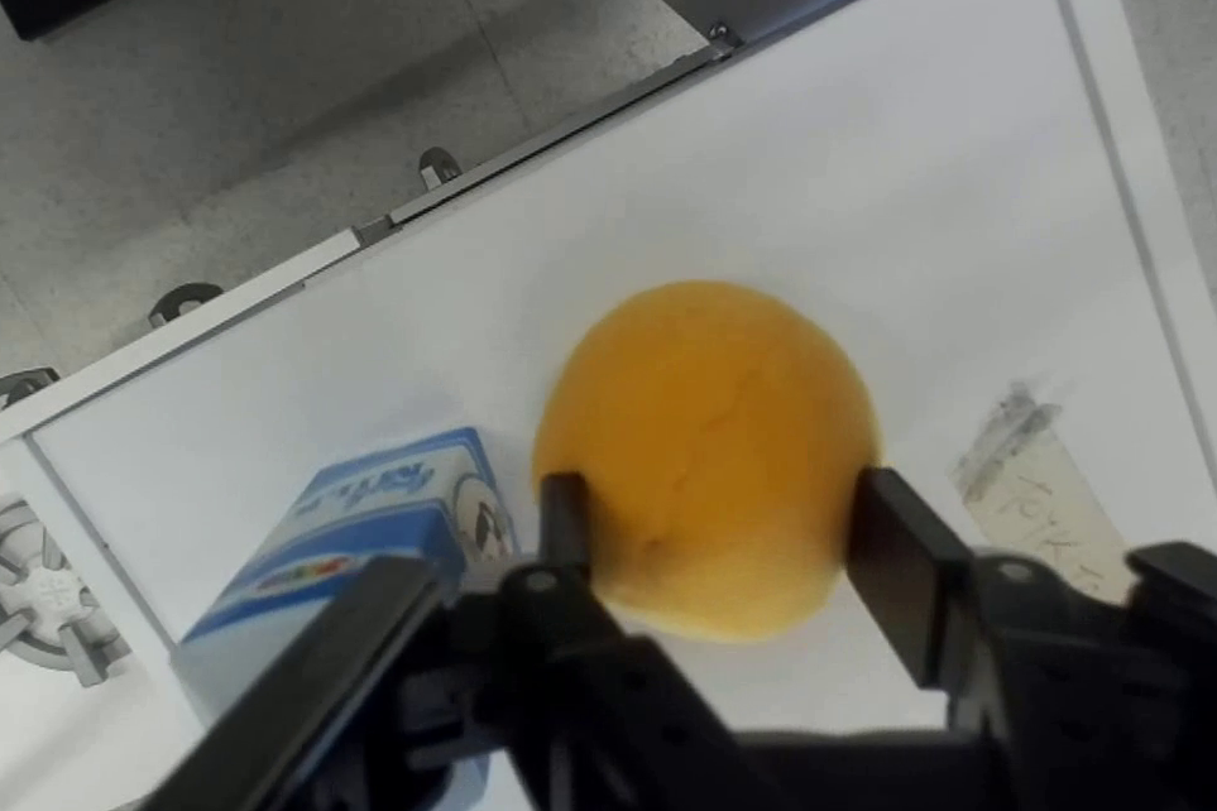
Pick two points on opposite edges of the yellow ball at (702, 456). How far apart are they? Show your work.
True span ≈ 5.9 cm
Opposite edges: (546, 405), (851, 506)
Apparent span = sqrt((851 - 546)^2 + (506 - 405)^2) = 321 px
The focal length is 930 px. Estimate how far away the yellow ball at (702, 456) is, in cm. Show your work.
Distance from the camera = focal length * true span / apparent span = 930 * 5.9 / 321 = 17.1 cm
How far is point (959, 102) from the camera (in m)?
0.205
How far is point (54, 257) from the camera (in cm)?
105.9
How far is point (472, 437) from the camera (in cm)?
21.7
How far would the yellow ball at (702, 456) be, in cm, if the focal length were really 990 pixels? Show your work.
Distance from the camera = focal length * true span / apparent span = 990 * 5.9 / 321 = 18.2 cm
